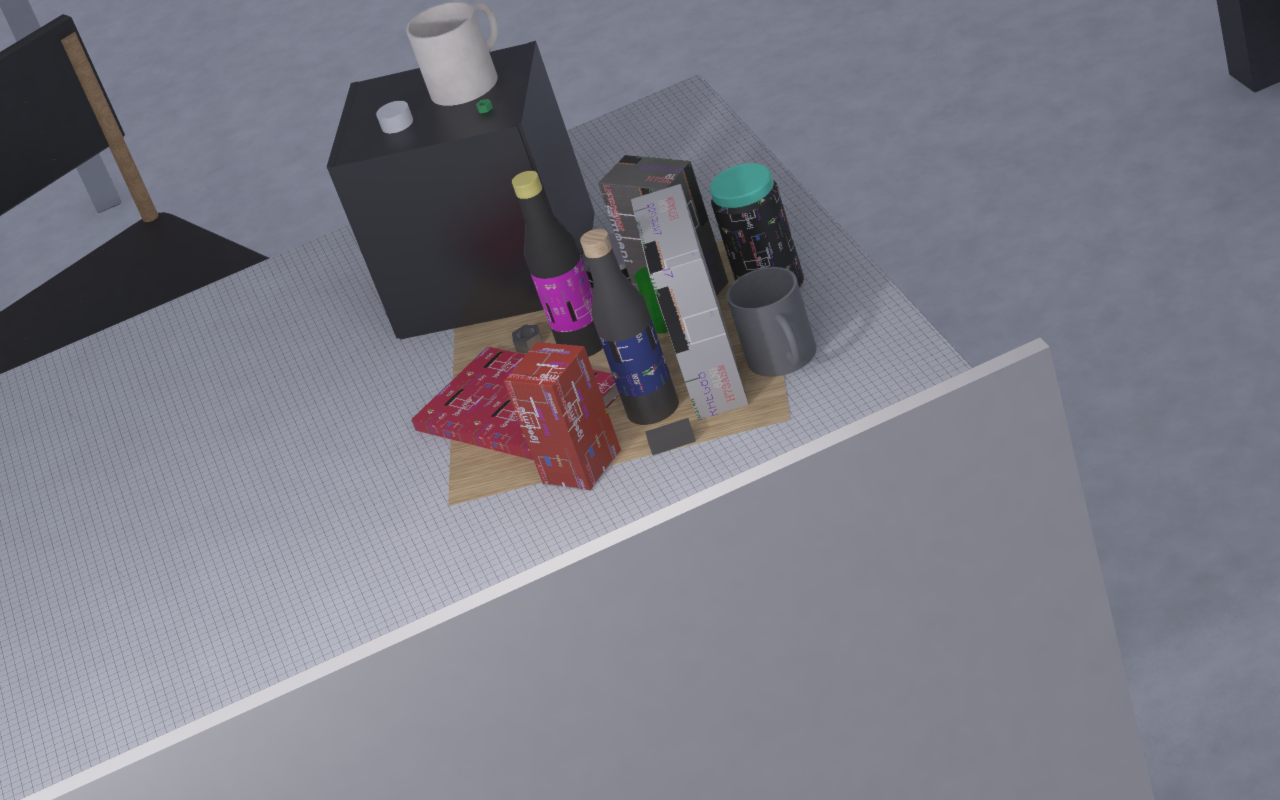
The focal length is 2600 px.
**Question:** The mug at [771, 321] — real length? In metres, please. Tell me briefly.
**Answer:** About 0.12 m, I think.

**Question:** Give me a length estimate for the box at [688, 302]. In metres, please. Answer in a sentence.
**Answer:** I'd put the box at [688, 302] at 0.25 m.

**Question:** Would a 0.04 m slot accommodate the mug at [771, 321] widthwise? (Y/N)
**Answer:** N.

